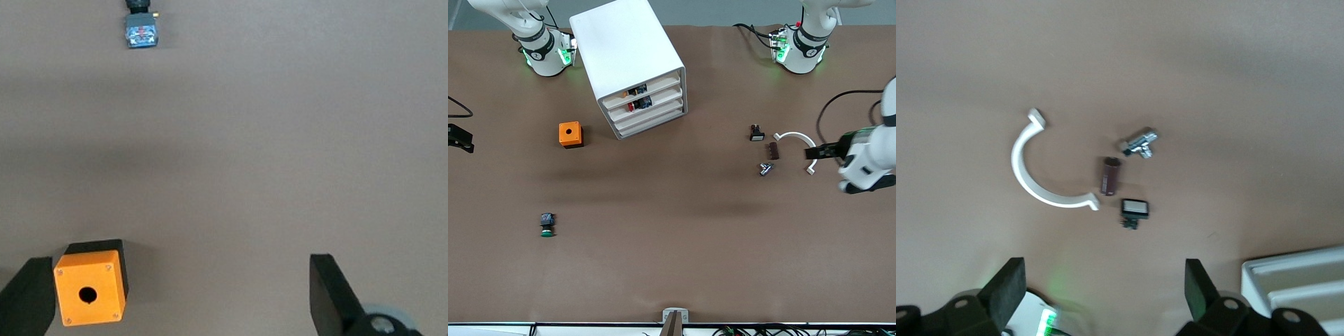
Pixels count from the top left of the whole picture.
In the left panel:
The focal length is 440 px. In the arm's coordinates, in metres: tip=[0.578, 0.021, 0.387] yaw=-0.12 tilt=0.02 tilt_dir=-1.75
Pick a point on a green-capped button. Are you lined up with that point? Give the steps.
Green-capped button: at (138, 14)
Going straight down, the gripper lands at: (199, 109)
Error right in the picture ≈ -0.067 m
Error up in the picture ≈ 0.116 m
Picture right, in the arm's axes = (cos(yaw), sin(yaw)) = (cos(-0.12), sin(-0.12)) = (0.993, -0.120)
Picture up, in the arm's axes = (-sin(yaw), cos(yaw)) = (0.120, 0.993)
Move = error right * picture right + error up * picture up = -0.067 * (0.993, -0.120) + 0.116 * (0.120, 0.993) = (-0.053, 0.123) m
Target = tip + move = (0.578, 0.021) + (-0.053, 0.123) = (0.525, 0.144) m
Length of the move = sqrt((-0.053)^2 + 0.123^2) = 0.134 m
Lined up (within 0.02 m)? 0.134 >= 0.02, so no
